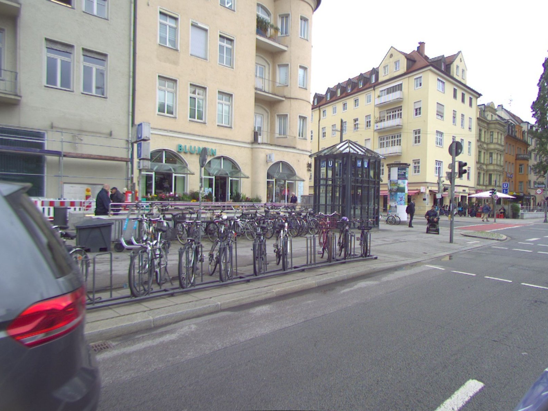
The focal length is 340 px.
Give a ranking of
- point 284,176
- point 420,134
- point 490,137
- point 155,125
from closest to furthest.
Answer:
point 155,125 → point 284,176 → point 420,134 → point 490,137

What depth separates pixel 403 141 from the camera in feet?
145

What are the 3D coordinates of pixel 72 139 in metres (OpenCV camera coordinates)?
(-10.04, -3.17, 17.22)

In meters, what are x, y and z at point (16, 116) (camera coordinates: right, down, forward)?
(-11.74, -3.88, 15.80)

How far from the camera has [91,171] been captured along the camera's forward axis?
58.4 ft

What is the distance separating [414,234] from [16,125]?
1863 centimetres

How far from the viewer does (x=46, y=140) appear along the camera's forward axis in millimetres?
16398

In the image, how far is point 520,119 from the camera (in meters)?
70.5

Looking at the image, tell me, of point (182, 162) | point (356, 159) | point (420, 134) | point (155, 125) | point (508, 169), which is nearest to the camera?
point (356, 159)

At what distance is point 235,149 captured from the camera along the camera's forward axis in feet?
76.4

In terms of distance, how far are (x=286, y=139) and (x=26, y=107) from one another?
1589 centimetres

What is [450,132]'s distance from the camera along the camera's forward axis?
146 ft

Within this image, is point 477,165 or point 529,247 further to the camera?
point 477,165

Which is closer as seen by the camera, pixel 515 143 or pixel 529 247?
pixel 529 247

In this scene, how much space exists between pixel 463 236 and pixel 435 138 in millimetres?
30893

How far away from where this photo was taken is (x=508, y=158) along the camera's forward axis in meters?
60.6

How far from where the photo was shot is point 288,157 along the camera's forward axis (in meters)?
25.6

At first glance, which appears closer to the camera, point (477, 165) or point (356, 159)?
point (356, 159)

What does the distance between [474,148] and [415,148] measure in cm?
1443

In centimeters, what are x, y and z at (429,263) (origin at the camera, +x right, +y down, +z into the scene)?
(395, 140, 853)

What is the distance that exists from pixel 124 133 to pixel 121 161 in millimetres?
1502

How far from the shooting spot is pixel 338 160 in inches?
678

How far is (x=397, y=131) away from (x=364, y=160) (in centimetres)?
3305
